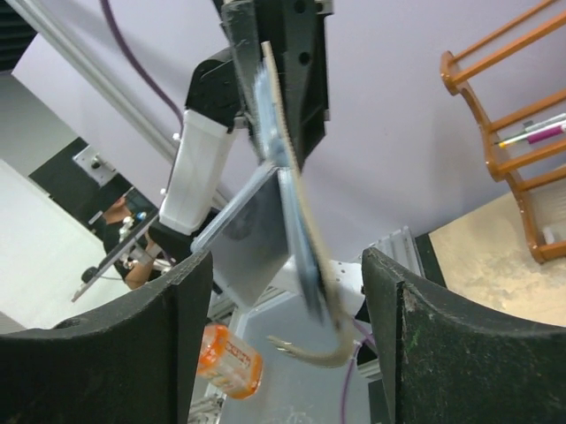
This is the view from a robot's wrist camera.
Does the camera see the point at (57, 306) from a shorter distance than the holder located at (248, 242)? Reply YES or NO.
NO
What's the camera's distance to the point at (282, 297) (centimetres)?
That's 95.3 centimetres.
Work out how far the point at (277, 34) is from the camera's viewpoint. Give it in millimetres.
242 millimetres, roughly.
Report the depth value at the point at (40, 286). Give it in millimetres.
It's roughly 2380 millimetres from the lens.
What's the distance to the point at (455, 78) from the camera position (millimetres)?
462 millimetres from the camera.
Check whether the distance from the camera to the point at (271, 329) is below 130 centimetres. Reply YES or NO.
YES
